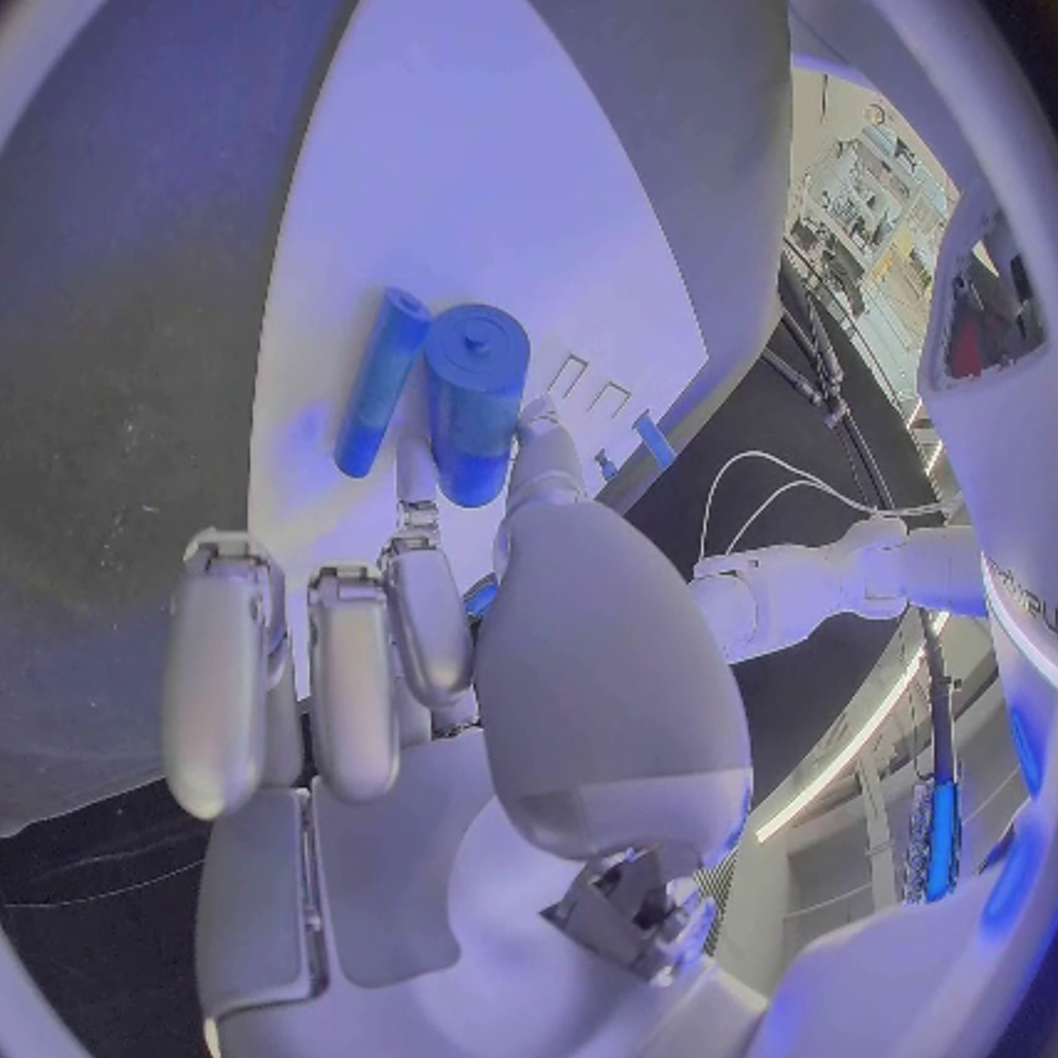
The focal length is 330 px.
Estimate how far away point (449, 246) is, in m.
0.08
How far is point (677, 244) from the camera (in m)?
0.13
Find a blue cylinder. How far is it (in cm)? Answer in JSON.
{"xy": [397, 333], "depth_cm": 8.0}
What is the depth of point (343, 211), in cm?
6.0
